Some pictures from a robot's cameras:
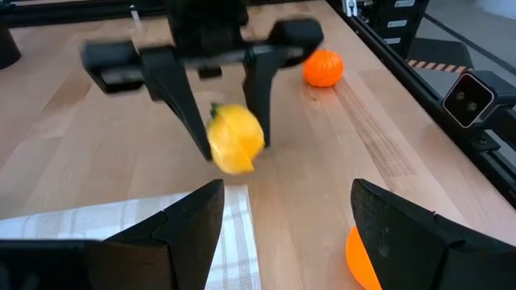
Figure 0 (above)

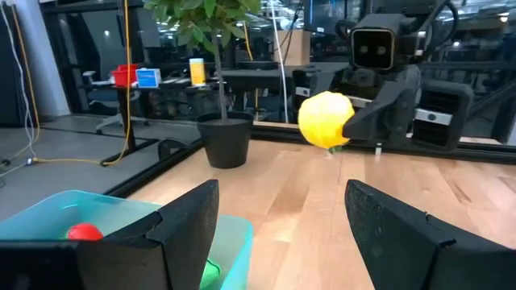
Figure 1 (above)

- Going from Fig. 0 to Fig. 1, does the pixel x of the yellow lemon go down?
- no
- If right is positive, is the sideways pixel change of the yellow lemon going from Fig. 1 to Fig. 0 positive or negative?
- negative
